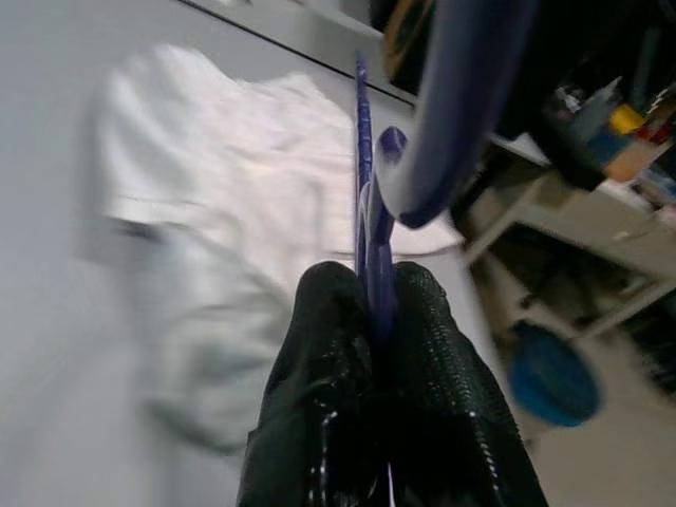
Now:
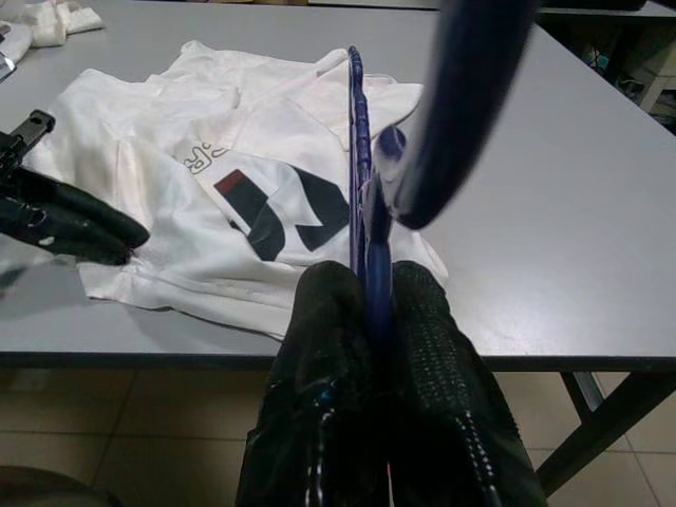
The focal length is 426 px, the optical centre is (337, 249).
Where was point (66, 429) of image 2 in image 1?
out of view
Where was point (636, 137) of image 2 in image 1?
hidden
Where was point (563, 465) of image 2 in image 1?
out of view
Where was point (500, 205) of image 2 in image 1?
[211, 481]
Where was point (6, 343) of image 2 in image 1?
out of view
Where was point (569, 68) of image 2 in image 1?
hidden
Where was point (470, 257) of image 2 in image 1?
out of view
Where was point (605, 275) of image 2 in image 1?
out of view
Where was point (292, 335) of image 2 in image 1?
on the gripper
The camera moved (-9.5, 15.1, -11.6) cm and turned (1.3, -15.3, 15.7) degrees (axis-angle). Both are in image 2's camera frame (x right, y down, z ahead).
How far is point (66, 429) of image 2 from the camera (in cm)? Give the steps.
In image 1: out of view, so can't triangulate
Depth ≈ 82.8 cm
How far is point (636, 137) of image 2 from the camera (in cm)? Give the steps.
In image 1: hidden, so can't triangulate
Depth ≈ 40.7 cm
